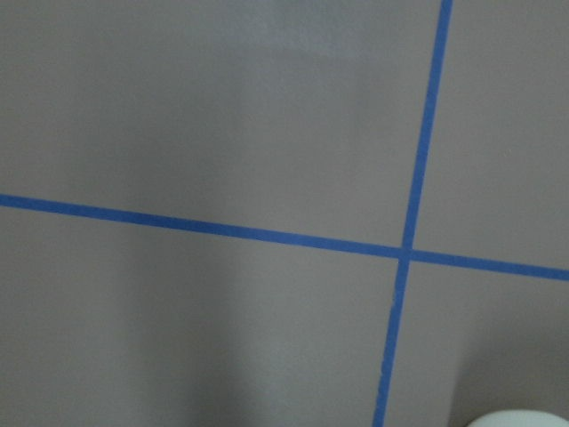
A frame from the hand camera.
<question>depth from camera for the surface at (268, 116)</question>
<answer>~35 cm</answer>
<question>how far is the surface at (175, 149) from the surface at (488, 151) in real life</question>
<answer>~27 cm</answer>
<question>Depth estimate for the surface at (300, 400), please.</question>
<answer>~36 cm</answer>
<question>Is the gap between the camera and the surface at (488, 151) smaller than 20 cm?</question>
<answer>no</answer>
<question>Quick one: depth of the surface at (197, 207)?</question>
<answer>~35 cm</answer>
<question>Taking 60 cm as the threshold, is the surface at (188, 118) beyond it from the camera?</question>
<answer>no</answer>
